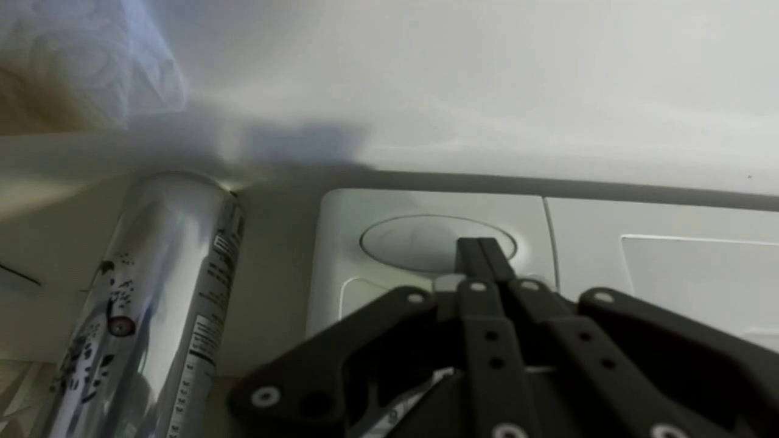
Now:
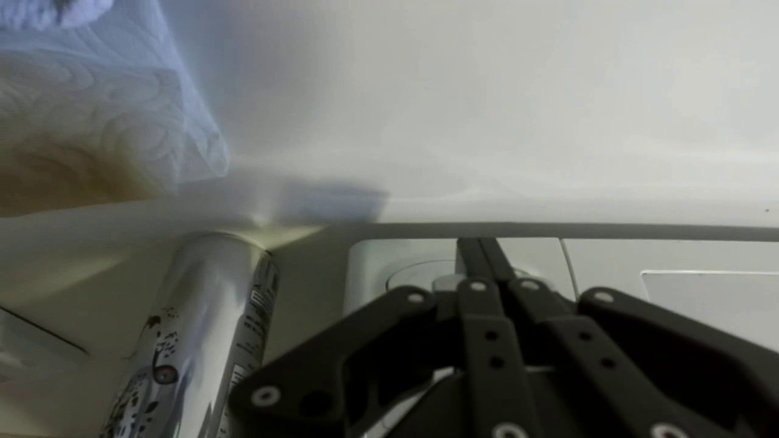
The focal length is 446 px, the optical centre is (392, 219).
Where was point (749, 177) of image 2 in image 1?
[741, 144]
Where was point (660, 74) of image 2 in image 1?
[675, 28]
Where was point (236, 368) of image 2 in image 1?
[199, 319]
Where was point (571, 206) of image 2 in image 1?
[558, 163]
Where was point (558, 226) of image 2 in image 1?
[544, 182]
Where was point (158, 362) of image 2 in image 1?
[113, 313]
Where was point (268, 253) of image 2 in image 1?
[232, 194]
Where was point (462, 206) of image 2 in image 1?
[444, 156]
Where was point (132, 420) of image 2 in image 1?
[86, 373]
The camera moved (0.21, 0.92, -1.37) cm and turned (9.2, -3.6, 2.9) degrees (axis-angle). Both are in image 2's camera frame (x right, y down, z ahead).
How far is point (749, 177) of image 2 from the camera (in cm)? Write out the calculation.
Same point in image 1: (741, 144)
Lens distortion: small
Corrected for the turn = (741, 144) rotated by (-9.2, 3.6, -2.9) degrees = (779, 195)
Parallax in x = 779 − 749 = 30 px
Pixels from centre = 779 − 392 = 387 px
Depth = (focal length × move right − pixels from centre × move ahead) / parallax = (446 × 0.21 − 387 × (-1.37)) / 30 = (93.66 − (-530.19)) / 30 = 623.85 / 30 = 20.8 cm
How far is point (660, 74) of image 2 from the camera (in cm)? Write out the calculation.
Same point in image 1: (675, 28)
Lens distortion: small
Corrected for the turn = (675, 28) rotated by (-9.2, 3.6, -2.9) degrees = (690, 88)
Parallax in x = 690 − 660 = 30 px
Pixels from centre = 690 − 392 = 298 px
Depth = (focal length × move right − pixels from centre × move ahead) / parallax = (446 × 0.21 − 298 × (-1.37)) / 30 = (93.66 − (-408.26)) / 30 = 501.92 / 30 = 16.7 cm
